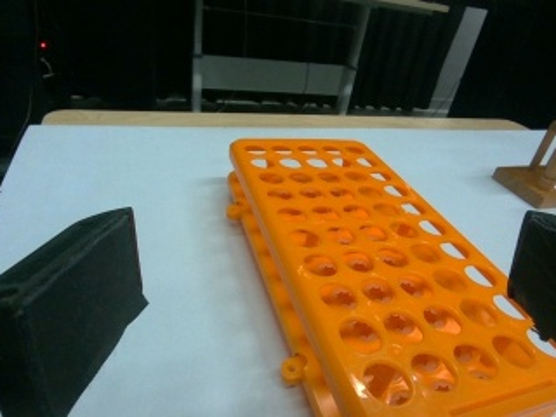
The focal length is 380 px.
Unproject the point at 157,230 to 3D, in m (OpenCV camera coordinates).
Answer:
(-0.087, 0.016, 0.275)

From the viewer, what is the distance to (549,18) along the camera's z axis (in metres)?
1.25

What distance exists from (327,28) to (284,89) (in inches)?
16.88

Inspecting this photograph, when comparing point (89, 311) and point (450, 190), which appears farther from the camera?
point (450, 190)

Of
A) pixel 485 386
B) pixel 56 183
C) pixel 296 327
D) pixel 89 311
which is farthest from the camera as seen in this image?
pixel 56 183

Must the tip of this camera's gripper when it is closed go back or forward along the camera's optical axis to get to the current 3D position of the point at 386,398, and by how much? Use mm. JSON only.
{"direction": "forward", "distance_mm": 33}

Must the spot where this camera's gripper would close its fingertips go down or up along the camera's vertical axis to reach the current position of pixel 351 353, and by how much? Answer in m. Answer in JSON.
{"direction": "down", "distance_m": 0.052}

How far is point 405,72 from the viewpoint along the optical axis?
252.2cm

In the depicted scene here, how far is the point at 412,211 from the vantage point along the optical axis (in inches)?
10.36

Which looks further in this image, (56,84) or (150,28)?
(56,84)

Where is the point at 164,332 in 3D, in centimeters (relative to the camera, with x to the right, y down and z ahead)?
(-6.2, 6.8, 20.6)

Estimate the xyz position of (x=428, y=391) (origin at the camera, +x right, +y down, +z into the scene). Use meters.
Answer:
(0.058, 0.071, 0.144)

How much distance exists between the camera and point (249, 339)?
210mm

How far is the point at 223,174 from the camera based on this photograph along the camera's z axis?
0.36 m

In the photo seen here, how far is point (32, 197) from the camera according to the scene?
286 mm

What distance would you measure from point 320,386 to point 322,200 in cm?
11.8

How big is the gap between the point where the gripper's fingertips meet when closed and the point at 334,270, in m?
0.09

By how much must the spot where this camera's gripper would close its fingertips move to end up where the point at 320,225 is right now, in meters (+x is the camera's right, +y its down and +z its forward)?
(0.012, 0.003, 0.112)

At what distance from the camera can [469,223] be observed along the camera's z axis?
346mm

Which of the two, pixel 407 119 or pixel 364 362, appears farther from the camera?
pixel 407 119

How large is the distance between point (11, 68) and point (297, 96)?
1520mm

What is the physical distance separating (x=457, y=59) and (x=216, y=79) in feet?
6.05

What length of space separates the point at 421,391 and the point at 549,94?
150.2cm

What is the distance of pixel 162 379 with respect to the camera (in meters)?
0.18

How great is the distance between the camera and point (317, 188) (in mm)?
262

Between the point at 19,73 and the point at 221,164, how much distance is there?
3.879 ft

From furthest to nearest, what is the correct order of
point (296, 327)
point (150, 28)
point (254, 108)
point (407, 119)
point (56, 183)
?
point (254, 108)
point (150, 28)
point (407, 119)
point (56, 183)
point (296, 327)
